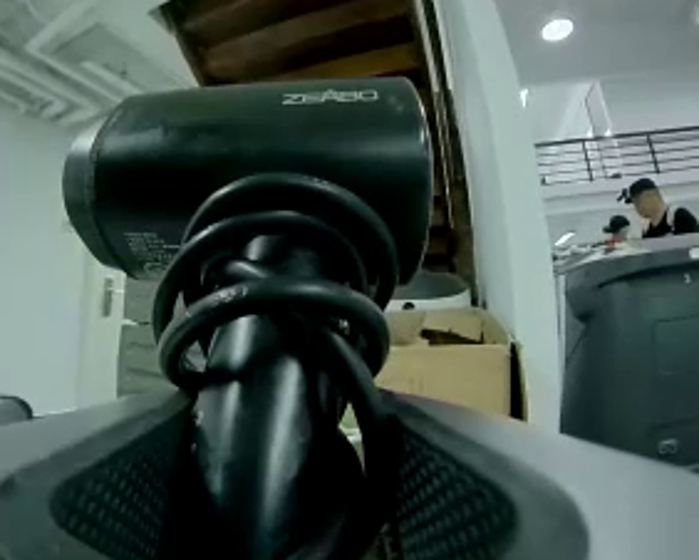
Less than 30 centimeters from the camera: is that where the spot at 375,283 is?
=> yes
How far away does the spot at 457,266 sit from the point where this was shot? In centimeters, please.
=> 266.2 centimeters
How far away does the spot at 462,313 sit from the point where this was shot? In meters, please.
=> 1.150 meters
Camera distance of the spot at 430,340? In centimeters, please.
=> 108.2 centimeters
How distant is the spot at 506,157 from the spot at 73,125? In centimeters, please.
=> 277.1 centimeters
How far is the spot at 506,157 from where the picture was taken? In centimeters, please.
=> 87.1 centimeters
